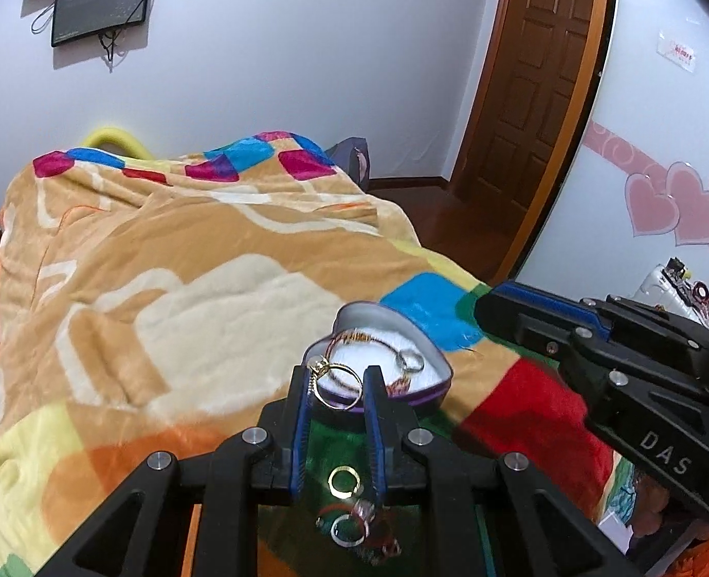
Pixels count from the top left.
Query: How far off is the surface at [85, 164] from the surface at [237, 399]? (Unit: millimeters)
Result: 556
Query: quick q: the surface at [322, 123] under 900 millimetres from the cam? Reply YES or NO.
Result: NO
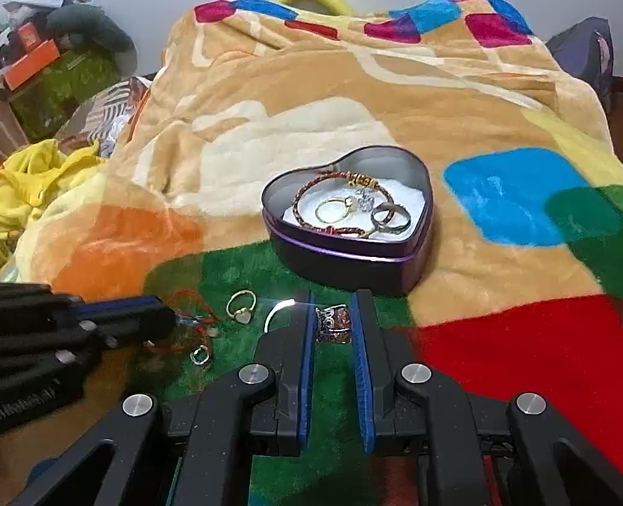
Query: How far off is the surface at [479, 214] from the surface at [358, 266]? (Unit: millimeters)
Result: 92
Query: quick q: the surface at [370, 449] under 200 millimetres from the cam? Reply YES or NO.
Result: YES
